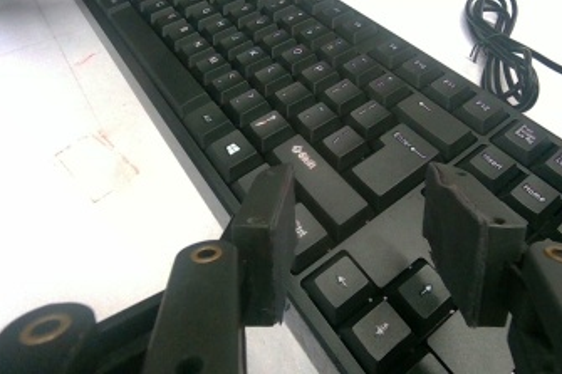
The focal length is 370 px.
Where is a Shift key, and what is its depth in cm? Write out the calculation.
Position in the image: (327, 195)
Endpoints: (302, 201), (334, 172)
Apparent span = √((334 − 302)² + (201 − 172)²) = 43 px
Real span ≈ 1.7 cm
Depth = focal length × real span ÷ apparent span = 370 × 1.7 ÷ 43 = 14.6 cm
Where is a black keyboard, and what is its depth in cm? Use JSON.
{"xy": [282, 83], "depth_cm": 17.9}
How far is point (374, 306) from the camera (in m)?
0.11
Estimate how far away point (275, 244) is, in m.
0.07
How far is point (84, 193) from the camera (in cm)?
16.5
